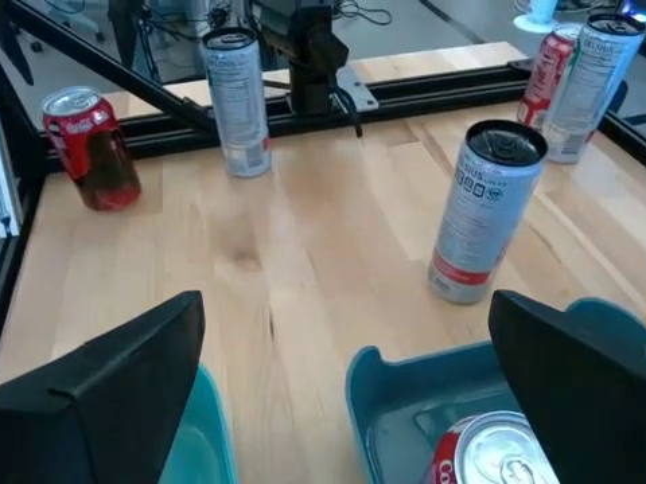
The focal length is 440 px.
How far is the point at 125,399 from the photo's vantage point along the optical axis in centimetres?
6.7

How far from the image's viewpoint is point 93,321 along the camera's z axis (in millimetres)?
387

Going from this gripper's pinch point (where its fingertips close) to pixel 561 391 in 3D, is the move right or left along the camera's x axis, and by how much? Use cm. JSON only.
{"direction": "right", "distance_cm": 3.7}

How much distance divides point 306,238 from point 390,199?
0.11m

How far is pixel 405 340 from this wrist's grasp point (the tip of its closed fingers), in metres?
0.28

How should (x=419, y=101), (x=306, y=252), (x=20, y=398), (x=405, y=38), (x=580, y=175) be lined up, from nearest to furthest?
(x=20, y=398) < (x=306, y=252) < (x=580, y=175) < (x=419, y=101) < (x=405, y=38)

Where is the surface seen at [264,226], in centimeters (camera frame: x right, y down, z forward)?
(-6.3, -1.7, 47.0)

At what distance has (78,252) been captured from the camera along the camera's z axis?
445mm

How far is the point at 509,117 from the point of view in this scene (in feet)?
2.04

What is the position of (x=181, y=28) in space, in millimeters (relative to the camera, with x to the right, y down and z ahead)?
(-842, -1265, 2541)

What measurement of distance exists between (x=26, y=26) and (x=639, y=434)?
0.57m

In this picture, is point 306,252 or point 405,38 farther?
point 405,38

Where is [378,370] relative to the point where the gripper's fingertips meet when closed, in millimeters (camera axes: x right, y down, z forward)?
(30, 70, 189)

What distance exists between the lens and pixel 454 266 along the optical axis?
14.54 inches

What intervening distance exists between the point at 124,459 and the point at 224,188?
46.5 cm

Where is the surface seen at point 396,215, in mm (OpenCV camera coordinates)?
(80, -29, 481)

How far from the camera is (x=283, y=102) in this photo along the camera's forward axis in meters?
0.61

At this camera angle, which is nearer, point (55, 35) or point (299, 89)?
point (55, 35)

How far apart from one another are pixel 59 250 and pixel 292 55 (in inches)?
13.50

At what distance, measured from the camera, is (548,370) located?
86mm

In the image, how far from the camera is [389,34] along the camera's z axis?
291.2cm

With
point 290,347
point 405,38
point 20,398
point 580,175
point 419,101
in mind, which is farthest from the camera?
point 405,38

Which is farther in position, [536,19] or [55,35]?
[536,19]

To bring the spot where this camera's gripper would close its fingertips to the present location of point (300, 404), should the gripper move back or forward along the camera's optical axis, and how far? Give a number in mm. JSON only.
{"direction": "forward", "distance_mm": 226}

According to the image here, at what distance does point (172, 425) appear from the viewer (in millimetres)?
85

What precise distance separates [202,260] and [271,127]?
223mm

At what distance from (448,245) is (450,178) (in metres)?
0.19
